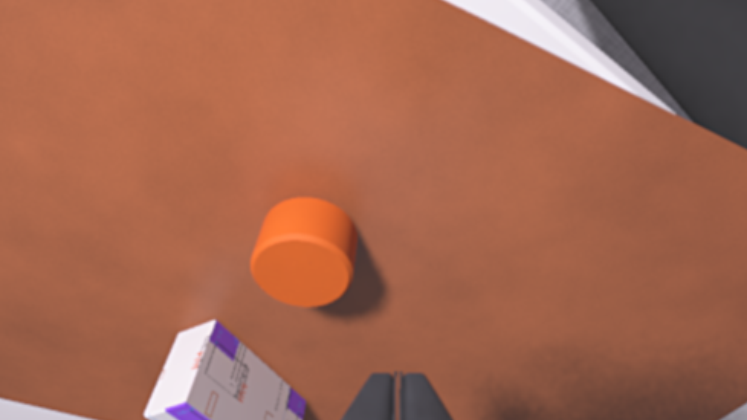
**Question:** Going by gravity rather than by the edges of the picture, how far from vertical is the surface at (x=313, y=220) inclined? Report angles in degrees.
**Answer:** 0

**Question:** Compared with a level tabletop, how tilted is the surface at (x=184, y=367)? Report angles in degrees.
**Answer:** 90

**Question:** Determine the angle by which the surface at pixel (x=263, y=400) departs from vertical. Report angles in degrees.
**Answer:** 0

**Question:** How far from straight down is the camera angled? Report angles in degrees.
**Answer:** 39

